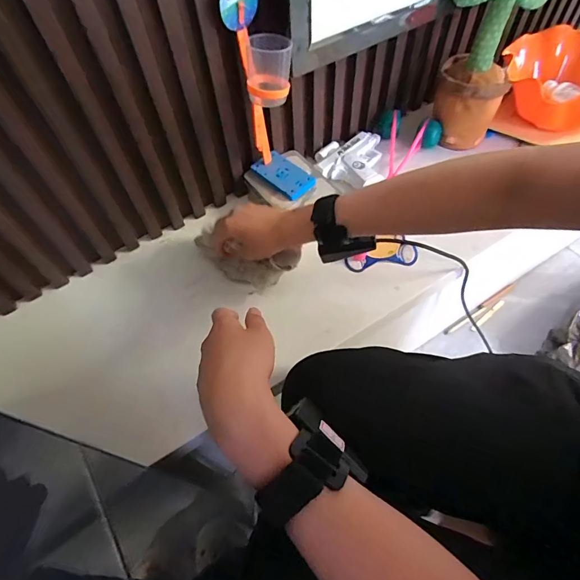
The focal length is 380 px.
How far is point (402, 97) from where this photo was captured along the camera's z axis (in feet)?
2.179

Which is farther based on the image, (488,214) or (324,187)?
(324,187)

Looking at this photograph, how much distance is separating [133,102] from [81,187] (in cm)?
13.5

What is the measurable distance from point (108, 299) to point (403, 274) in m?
0.447

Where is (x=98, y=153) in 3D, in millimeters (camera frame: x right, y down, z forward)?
(-247, -174, 490)

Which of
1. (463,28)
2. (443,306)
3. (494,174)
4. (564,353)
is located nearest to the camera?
(494,174)

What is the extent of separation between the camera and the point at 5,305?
550mm

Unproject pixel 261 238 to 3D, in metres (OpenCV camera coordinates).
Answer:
(-0.034, -0.060, 0.449)

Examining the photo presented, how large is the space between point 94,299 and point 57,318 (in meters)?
0.059

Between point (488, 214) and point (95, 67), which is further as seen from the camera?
point (95, 67)

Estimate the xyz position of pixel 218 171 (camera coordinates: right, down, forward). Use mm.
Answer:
(-112, -184, 596)

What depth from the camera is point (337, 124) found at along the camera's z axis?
0.694 meters

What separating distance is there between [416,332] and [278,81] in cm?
58.9

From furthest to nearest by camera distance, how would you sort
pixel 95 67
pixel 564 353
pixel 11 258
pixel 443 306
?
pixel 443 306
pixel 564 353
pixel 11 258
pixel 95 67

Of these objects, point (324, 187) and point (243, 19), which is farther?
point (324, 187)

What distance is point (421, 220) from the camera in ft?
1.230

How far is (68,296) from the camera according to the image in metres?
0.575

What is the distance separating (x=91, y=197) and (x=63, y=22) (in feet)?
0.685

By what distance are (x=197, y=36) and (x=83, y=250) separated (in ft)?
1.083

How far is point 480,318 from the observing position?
854 mm

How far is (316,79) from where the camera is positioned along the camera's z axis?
1.948ft

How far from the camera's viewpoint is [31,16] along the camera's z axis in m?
0.359

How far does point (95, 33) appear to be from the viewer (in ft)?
1.288
